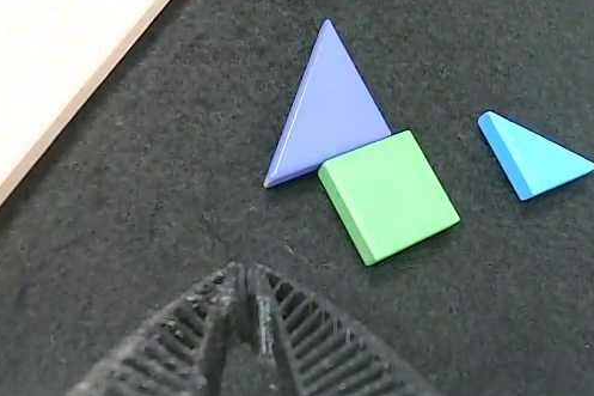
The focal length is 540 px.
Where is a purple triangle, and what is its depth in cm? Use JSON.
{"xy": [332, 110], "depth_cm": 18.1}
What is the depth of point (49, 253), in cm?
15.0
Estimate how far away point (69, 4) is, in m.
0.173
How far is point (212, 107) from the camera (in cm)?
17.7
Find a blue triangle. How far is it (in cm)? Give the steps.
Position in the image: (531, 157)
Endpoints: (514, 190), (541, 135)
Span in pixels = √((541 − 514)² + (190 − 135)²) = 61 px
True span ≈ 2.3 cm
Distance = focal length × true span / span in pixels = 540 × 2.3 / 61 = 20.4 cm
